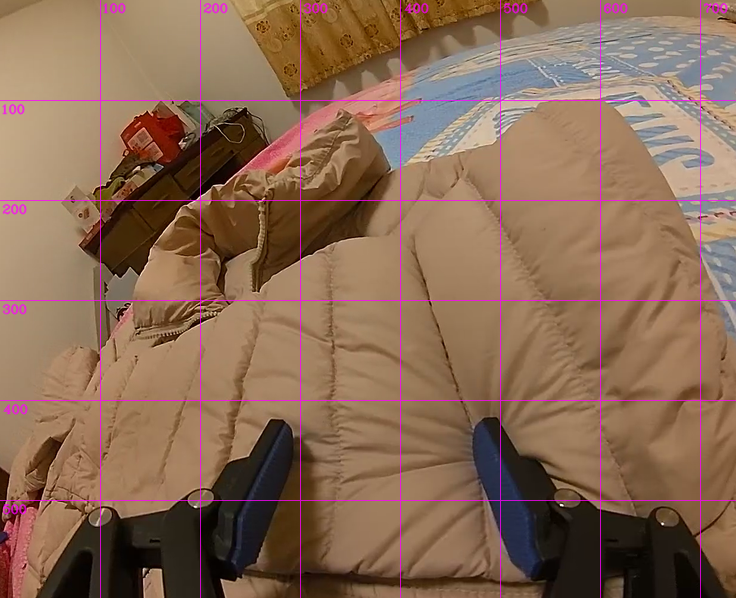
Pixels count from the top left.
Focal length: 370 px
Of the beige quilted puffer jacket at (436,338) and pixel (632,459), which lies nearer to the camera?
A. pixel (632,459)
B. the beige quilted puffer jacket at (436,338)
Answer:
A
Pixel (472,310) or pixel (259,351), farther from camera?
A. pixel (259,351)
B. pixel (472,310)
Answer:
A
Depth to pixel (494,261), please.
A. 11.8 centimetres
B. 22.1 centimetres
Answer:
A
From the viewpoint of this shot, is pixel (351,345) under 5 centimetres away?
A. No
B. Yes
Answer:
A
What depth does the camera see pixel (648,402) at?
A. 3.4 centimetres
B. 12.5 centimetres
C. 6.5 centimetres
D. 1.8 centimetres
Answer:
C
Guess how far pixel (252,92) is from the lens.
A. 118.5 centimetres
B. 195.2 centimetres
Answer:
B
